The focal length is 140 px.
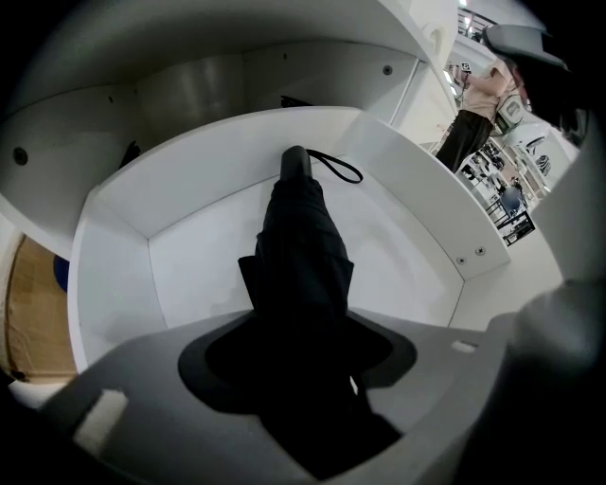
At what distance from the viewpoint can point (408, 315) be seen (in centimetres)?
12.0

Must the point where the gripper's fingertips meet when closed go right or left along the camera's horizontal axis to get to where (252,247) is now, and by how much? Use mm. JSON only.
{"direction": "left", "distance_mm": 55}

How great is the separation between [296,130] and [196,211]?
0.153 metres

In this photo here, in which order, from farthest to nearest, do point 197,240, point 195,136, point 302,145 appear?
point 302,145 → point 197,240 → point 195,136

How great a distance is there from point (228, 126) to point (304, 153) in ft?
0.294

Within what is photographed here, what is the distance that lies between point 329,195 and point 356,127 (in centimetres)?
12.9

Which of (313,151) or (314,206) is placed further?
(313,151)

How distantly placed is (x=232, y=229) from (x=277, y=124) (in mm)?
122

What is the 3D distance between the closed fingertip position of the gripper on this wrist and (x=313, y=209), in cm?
7.9

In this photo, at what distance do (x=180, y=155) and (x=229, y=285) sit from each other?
4.90 inches

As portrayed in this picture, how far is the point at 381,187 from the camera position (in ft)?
0.630

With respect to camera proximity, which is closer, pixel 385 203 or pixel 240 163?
pixel 240 163

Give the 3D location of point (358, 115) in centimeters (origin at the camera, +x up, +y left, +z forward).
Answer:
(18.9, -8.8, 16.5)

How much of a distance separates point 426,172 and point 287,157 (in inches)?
6.84

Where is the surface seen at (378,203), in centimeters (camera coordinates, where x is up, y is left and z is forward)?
(5.0, -10.7, 17.6)

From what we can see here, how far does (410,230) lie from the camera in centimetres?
16.1

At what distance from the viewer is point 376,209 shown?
0.170 m

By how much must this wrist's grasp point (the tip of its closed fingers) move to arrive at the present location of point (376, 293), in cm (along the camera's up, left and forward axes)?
(0.1, -6.7, 1.5)

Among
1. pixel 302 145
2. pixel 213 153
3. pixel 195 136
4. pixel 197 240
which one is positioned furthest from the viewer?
pixel 302 145

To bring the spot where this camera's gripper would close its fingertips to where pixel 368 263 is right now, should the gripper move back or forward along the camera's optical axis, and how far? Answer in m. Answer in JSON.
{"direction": "forward", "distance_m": 0.028}

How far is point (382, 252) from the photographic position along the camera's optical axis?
0.144m

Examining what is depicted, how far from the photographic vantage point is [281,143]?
147 mm

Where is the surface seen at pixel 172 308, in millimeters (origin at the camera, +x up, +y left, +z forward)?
(-65, 120, 101)

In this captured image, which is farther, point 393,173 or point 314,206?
point 393,173

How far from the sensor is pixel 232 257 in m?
0.131

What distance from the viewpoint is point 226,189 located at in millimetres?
155

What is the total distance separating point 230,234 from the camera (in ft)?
0.462
